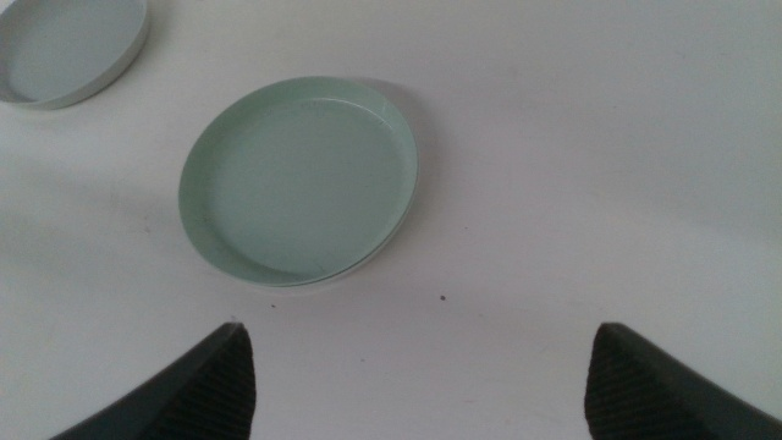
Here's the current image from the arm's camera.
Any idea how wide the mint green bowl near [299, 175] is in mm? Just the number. 185
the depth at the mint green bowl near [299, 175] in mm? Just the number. 441
